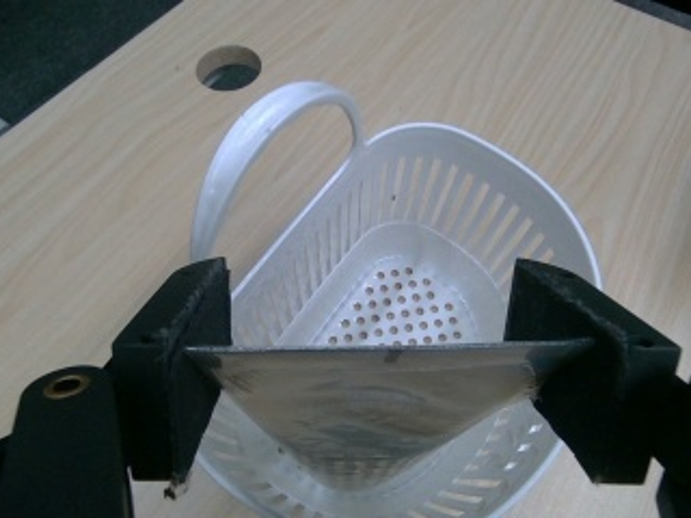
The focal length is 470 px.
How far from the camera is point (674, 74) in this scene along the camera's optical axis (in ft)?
1.188

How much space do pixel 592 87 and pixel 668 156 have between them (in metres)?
0.073

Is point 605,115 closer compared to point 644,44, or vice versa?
point 605,115

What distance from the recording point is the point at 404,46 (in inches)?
14.40

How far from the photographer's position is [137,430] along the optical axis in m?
0.069

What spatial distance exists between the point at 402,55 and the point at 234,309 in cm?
27.7

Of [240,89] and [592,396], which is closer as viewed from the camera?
[592,396]

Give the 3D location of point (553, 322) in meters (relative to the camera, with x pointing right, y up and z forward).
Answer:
(0.039, -0.012, 0.088)

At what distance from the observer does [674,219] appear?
0.997ft

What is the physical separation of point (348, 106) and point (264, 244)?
14.3 cm

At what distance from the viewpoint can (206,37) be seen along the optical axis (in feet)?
1.196

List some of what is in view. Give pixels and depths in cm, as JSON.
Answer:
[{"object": "basket", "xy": [519, 227], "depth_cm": 20.7}]

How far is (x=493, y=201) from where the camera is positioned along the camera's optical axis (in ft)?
0.693

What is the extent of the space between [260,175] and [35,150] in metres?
0.158

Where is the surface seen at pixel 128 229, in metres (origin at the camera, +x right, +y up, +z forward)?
(-0.135, 0.018, 0.285)

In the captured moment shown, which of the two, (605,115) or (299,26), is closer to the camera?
(605,115)

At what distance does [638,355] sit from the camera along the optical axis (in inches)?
2.63

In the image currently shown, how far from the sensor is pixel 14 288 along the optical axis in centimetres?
26.5
